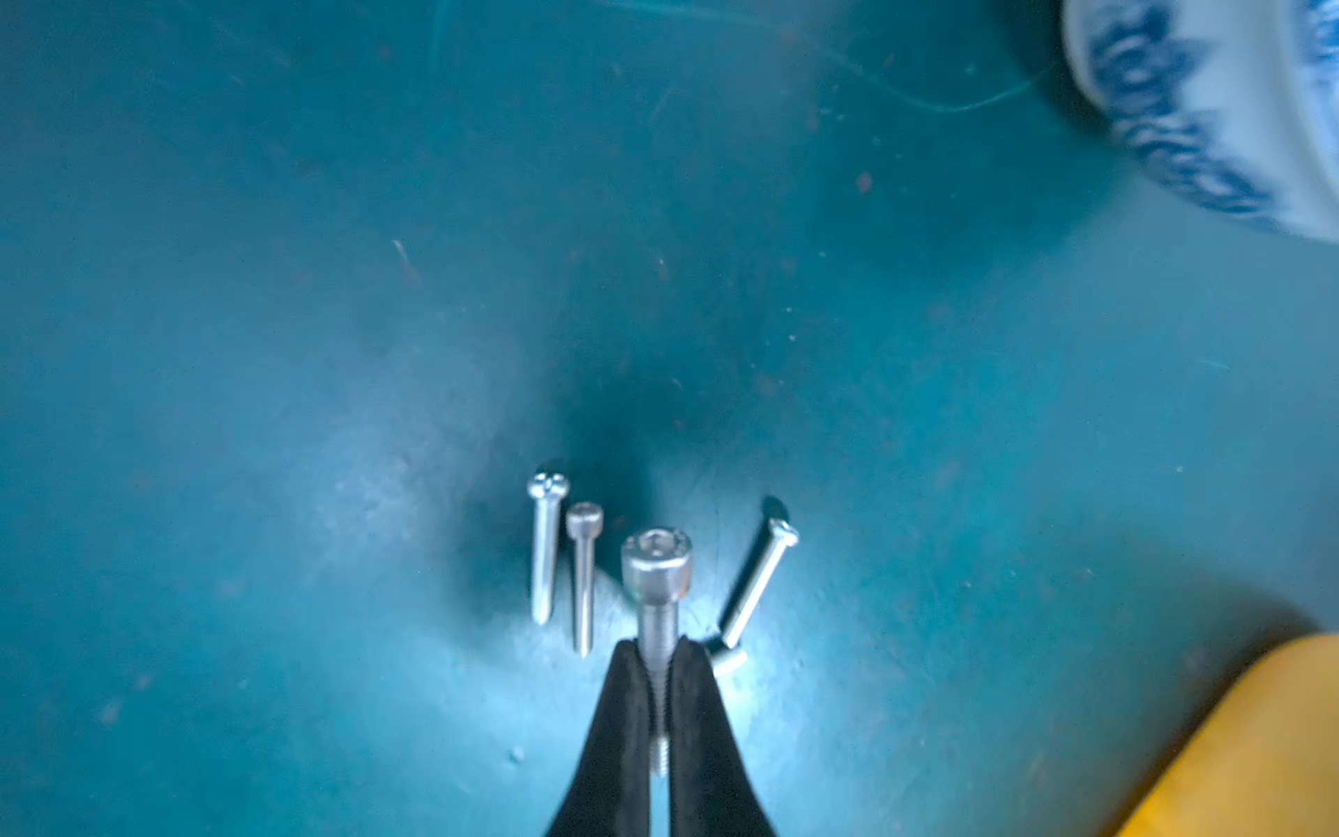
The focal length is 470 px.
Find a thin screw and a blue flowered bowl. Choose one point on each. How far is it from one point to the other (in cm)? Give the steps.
Thin screw: pixel (583, 515), depth ≈ 10.5 cm
Blue flowered bowl: pixel (1211, 79), depth ≈ 6.8 cm
Offset in the image plane ≈ 11.9 cm
Depth offset = 10.5 − 6.8 = 3.7 cm
Total distance = √(offset in the image plane² + depth offset²) = √(11.9² + 3.7²) = 12.5 cm
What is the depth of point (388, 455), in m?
0.10
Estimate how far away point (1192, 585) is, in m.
0.14
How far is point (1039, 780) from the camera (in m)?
0.15
